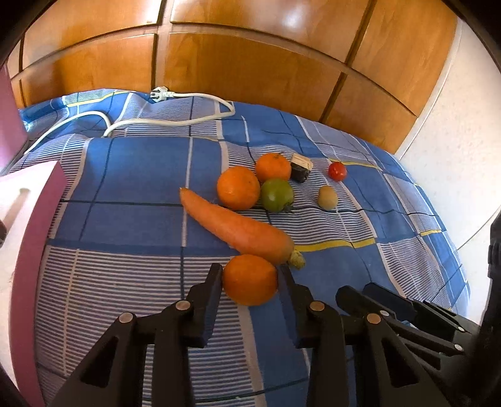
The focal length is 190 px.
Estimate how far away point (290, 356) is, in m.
0.104
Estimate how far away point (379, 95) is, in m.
0.345
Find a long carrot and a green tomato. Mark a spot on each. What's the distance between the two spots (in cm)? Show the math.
Long carrot: pixel (251, 236), depth: about 13.5 cm
Green tomato: pixel (277, 194), depth: about 17.1 cm
Difference across the image: about 4.2 cm
Depth difference = 17.1 - 13.5 = 3.6 cm
Total distance = sqrt(difference across the image^2 + depth difference^2) = sqrt(4.2^2 + 3.6^2) = 5.5 cm
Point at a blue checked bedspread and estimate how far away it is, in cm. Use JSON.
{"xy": [124, 248], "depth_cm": 12.4}
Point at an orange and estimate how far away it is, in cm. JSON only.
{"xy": [249, 277], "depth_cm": 10.4}
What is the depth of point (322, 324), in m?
0.064
